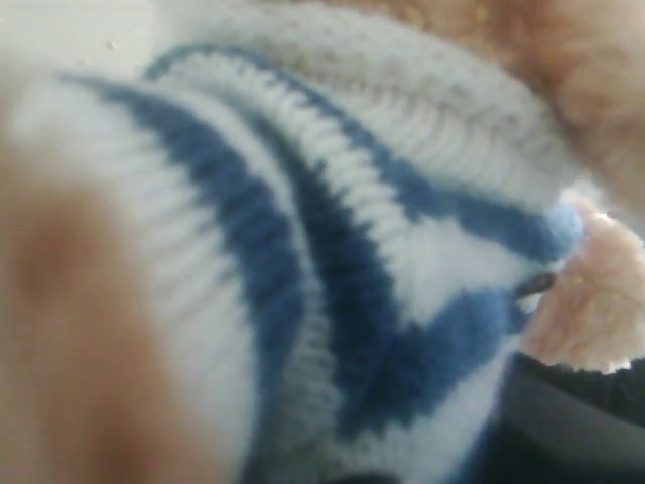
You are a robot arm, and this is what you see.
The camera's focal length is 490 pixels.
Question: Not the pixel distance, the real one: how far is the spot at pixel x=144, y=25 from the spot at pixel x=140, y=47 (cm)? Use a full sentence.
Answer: A straight line from the spot at pixel x=144, y=25 to the spot at pixel x=140, y=47 would be 1.0 centimeters long.

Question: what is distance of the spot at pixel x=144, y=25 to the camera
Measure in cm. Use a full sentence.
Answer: Seen from the camera, the spot at pixel x=144, y=25 lies at a depth of 22.5 centimeters.

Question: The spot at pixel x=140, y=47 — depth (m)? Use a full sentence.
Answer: The spot at pixel x=140, y=47 is at a depth of 0.224 meters.

